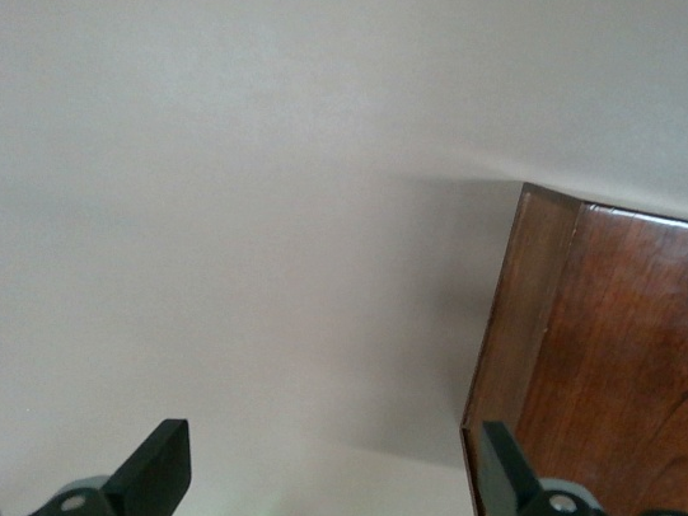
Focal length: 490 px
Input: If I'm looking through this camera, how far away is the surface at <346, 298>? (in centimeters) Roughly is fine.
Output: 66 centimetres
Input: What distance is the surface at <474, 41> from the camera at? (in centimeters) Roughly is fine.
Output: 57 centimetres
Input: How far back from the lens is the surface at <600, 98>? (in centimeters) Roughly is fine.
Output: 56 centimetres
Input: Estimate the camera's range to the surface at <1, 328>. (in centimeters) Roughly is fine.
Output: 73 centimetres
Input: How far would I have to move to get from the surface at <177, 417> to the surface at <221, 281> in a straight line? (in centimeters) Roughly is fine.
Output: 22 centimetres
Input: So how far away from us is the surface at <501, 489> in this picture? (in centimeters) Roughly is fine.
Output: 12 centimetres
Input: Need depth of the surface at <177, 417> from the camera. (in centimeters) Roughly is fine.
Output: 73 centimetres
